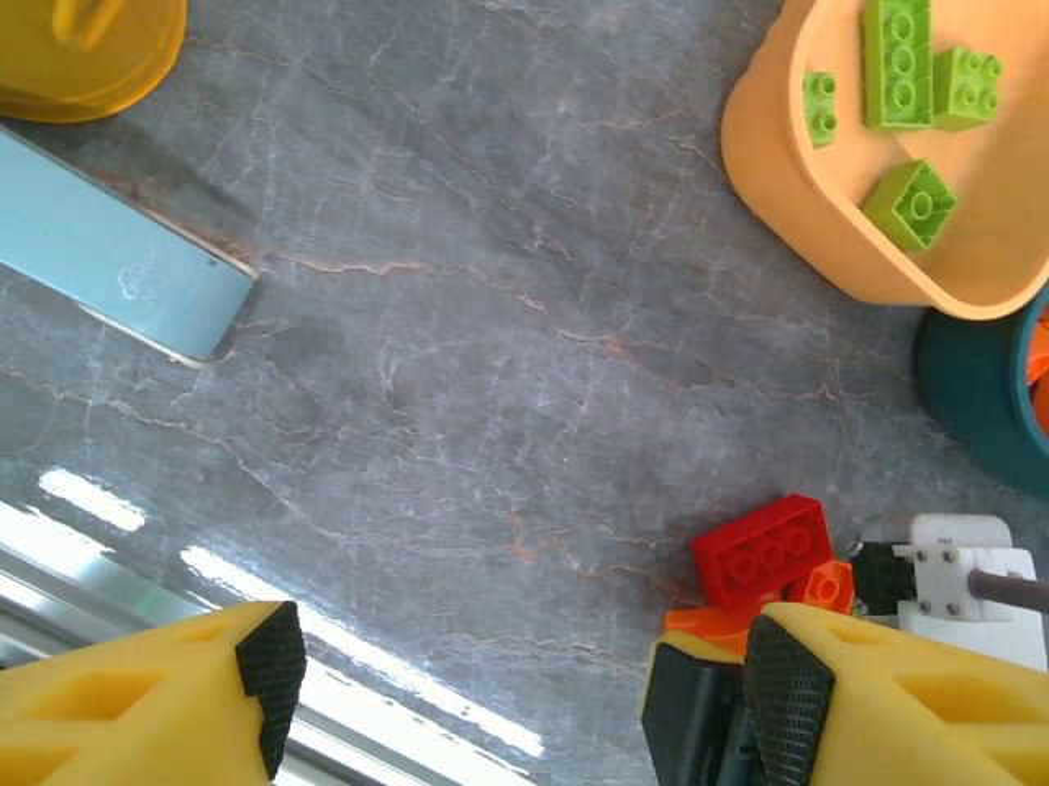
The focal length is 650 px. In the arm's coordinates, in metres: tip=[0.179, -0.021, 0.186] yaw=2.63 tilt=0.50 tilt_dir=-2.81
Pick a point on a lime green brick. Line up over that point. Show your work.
Lime green brick: at (908, 205)
Where the gripper would land: (378, 445)
Error right in the picture ≈ 0.252 m
Error up in the picture ≈ 0.104 m
Picture right, in the arm's axes = (cos(yaw), sin(yaw)) = (cos(2.63), sin(2.63)) = (-0.872, 0.490)
Picture up, in the arm's axes = (-sin(yaw), cos(yaw)) = (-0.490, -0.872)
Move = error right * picture right + error up * picture up = 0.252 * (-0.872, 0.490) + 0.104 * (-0.490, -0.872) = (-0.271, 0.033) m
New position = tip + move = (0.179, -0.021) + (-0.271, 0.033) = (-0.092, 0.012) m
Distance to move = sqrt((-0.271)^2 + 0.033^2) = 0.273 m
Already lined up (within 0.02 m)? 0.273 >= 0.02, so no
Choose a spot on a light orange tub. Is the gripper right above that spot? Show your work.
Light orange tub: at (985, 266)
Where the gripper would land: (378, 445)
Error right in the picture ≈ 0.281 m
Error up in the picture ≈ 0.074 m
Picture right, in the arm's axes = (cos(yaw), sin(yaw)) = (cos(2.63), sin(2.63)) = (-0.872, 0.490)
Picture up, in the arm's axes = (-sin(yaw), cos(yaw)) = (-0.490, -0.872)
Move = error right * picture right + error up * picture up = 0.281 * (-0.872, 0.490) + 0.074 * (-0.490, -0.872) = (-0.281, 0.073) m
New position = tip + move = (0.179, -0.021) + (-0.281, 0.073) = (-0.102, 0.052) m
Distance to move = sqrt((-0.281)^2 + 0.073^2) = 0.290 m
Lined up (within 0.02 m)? 0.290 >= 0.02, so no
